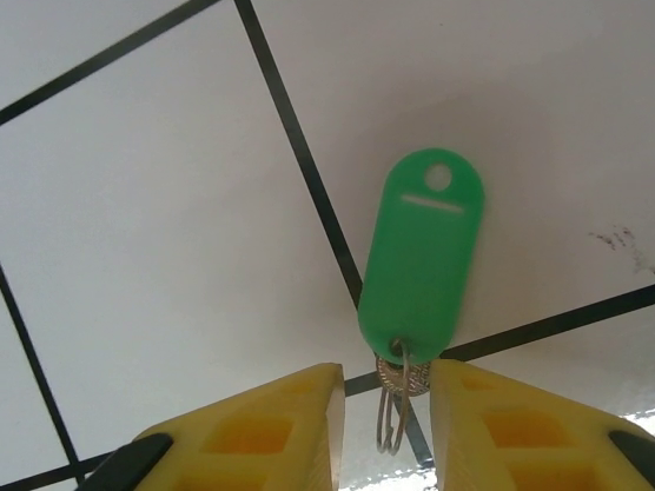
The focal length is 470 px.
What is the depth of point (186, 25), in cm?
11.3
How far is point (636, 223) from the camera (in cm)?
9.5
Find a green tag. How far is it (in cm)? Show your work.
Location: (421, 250)
Edges: (396, 363), (444, 150)
Span in pixels = sqrt((444 - 396)**2 + (363 - 150)**2) = 218 px
Physical span ~ 4.9 cm
Depth = focal length * physical span / span in pixels = 470 * 4.9 / 218 = 10.6 cm
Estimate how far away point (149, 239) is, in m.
0.121
